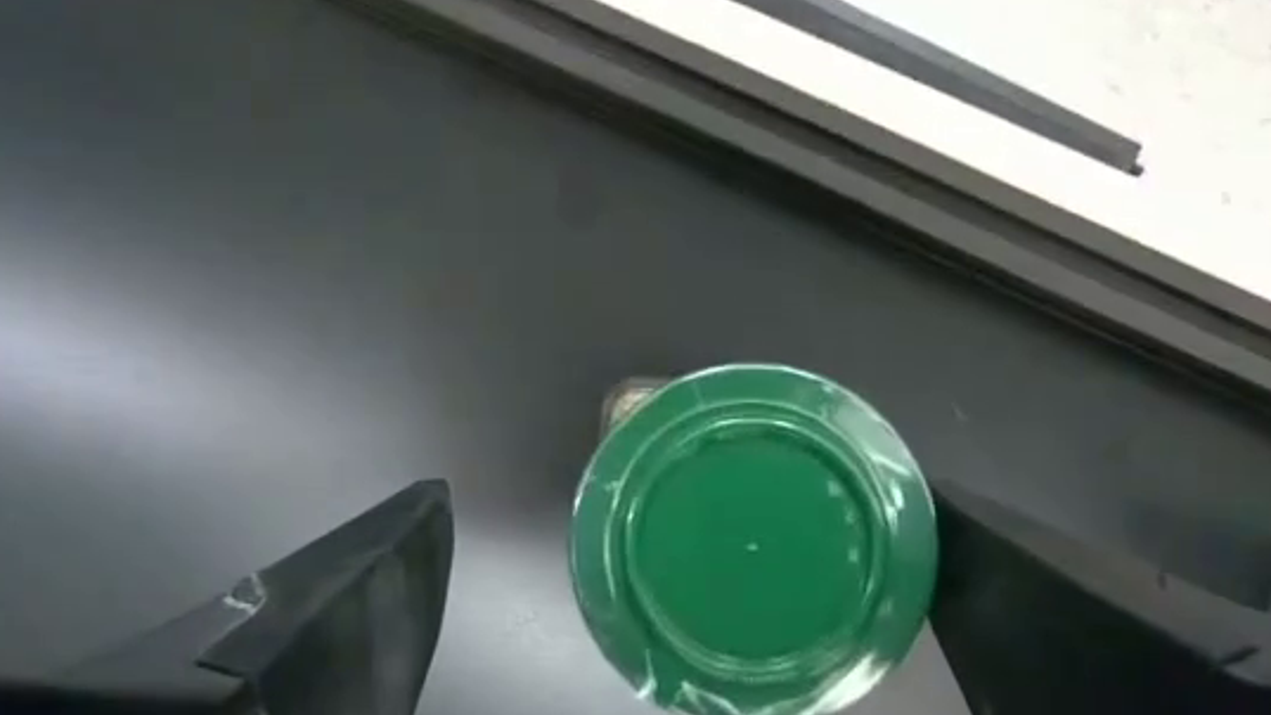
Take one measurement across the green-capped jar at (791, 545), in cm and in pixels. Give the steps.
Physical span: about 4.5 cm
Endpoints: (571, 545), (936, 545)
Span in the image = 936 - 571 = 365 px
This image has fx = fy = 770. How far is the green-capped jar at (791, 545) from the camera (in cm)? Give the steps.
Distance = focal length * physical span / span in the image = 770 * 4.5 / 365 = 9.5 cm
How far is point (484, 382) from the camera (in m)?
0.21
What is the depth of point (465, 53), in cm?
20.9
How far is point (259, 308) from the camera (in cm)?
20.9
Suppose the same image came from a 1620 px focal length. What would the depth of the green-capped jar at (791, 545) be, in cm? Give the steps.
Distance = focal length * physical span / span in the image = 1620 * 4.5 / 365 = 20.0 cm
